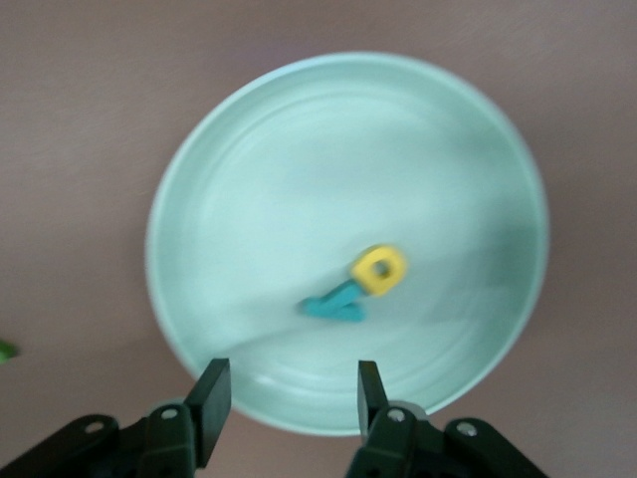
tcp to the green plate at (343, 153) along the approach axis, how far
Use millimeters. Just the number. 46
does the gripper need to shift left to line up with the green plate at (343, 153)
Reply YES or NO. NO
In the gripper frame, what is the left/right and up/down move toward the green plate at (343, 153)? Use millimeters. right by 23 and up by 100
